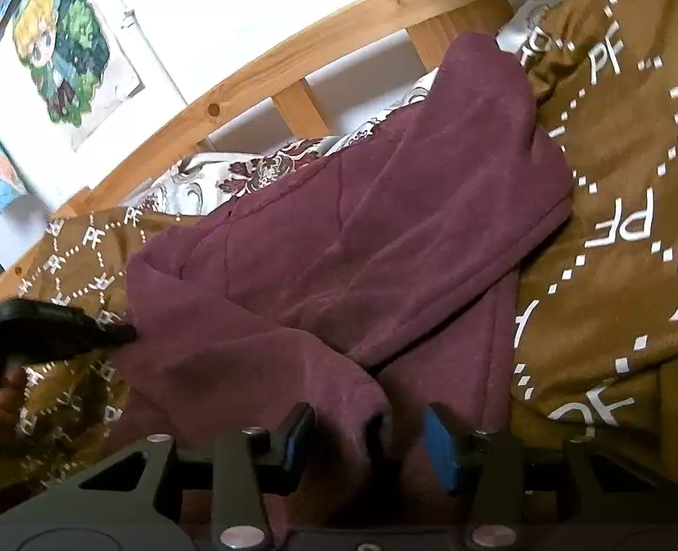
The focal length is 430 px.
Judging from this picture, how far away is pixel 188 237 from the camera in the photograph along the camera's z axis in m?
0.429

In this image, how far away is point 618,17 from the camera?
0.520 feet

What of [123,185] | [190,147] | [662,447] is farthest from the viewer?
[123,185]

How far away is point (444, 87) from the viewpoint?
23.7 cm

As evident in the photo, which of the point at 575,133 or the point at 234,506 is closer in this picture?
the point at 234,506

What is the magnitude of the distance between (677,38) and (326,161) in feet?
0.868

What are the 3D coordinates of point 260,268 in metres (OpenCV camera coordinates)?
(-0.062, -0.006, 0.336)

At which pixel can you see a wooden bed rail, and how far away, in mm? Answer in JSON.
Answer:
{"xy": [306, 57], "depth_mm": 462}

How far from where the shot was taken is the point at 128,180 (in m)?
0.650

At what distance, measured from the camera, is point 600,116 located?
0.174 meters

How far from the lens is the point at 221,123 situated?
54.6cm

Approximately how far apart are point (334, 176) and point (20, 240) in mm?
1124

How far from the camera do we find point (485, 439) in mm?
87

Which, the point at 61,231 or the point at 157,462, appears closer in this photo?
the point at 157,462

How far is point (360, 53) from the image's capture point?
1.523 ft

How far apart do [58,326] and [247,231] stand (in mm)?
190

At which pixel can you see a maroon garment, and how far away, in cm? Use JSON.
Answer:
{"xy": [364, 234], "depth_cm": 26.4}

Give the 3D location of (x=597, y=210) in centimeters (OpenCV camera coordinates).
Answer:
(11.6, -3.2, 16.7)

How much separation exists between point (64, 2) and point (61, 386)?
2.147ft
